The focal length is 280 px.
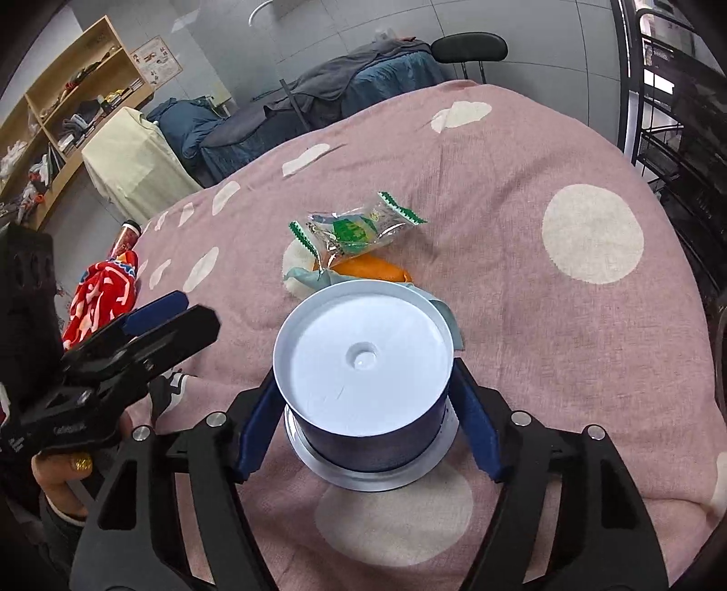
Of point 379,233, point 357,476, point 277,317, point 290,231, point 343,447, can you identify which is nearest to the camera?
point 343,447

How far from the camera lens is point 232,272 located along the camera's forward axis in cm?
25.3

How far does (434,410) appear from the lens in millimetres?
82

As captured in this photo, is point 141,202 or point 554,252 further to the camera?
point 141,202

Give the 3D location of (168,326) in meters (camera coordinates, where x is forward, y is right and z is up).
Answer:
(0.092, -0.081, -0.013)

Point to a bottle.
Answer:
(127, 232)

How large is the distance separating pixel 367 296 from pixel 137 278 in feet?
2.24

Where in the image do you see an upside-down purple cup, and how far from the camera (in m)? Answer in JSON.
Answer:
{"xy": [364, 355], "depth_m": 0.096}

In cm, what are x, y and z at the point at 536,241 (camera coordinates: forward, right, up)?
(13.6, 9.5, 3.0)

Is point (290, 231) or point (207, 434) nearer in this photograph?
point (207, 434)

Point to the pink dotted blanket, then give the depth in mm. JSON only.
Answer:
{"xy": [523, 318], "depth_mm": 131}

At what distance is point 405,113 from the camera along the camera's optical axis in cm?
26.3

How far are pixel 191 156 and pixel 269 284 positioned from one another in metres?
2.10

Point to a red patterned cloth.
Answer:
[105,296]

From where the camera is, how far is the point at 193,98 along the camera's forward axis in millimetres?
1834

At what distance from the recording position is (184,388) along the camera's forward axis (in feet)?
0.55

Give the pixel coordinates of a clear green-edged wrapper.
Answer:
(359, 227)

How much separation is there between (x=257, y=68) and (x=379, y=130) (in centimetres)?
226.6

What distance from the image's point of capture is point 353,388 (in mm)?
86

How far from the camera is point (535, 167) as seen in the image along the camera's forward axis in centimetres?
15.0

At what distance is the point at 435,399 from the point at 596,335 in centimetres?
8.8

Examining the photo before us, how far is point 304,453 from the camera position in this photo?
4.64 inches
